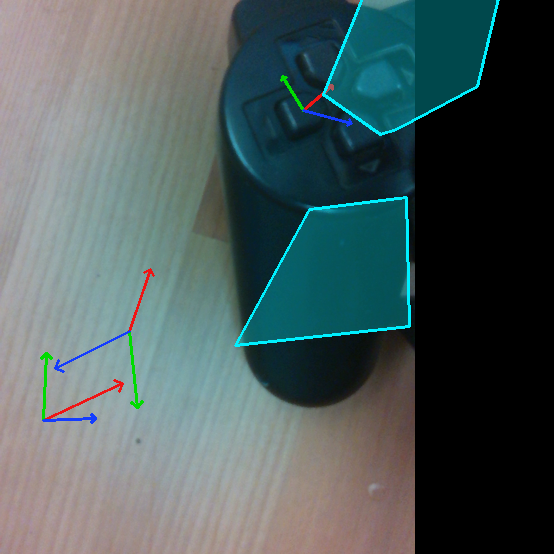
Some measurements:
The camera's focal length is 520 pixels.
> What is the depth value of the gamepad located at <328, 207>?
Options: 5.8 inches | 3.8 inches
3.8 inches
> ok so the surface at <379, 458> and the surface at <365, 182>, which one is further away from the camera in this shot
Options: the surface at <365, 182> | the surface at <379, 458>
the surface at <379, 458>
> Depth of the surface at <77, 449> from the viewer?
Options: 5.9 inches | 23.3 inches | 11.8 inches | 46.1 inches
5.9 inches
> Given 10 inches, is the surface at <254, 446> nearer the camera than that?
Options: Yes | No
Yes
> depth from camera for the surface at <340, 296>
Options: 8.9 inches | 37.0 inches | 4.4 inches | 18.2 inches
4.4 inches
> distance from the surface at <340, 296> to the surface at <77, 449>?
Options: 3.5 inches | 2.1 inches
3.5 inches
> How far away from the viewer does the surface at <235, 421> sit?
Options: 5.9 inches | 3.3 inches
5.9 inches
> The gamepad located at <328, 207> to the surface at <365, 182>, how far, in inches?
0.3 inches
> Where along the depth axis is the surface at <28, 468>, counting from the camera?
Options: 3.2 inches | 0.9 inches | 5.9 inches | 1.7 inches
5.9 inches
